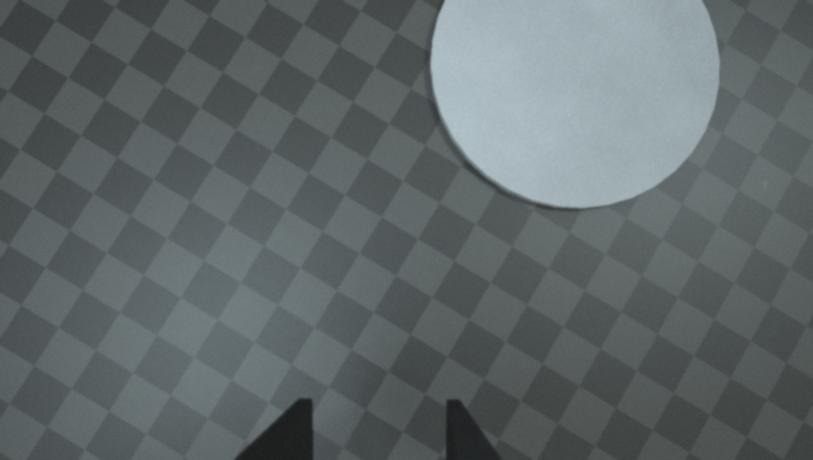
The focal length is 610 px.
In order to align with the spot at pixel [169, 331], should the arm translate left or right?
left

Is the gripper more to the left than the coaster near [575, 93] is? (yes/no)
yes

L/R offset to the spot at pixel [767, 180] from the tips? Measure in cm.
right: 12.0 cm

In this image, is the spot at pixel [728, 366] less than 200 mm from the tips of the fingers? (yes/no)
yes

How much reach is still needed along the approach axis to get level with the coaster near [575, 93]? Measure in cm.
about 5.1 cm

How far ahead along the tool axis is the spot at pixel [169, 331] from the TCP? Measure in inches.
about 1.5 in

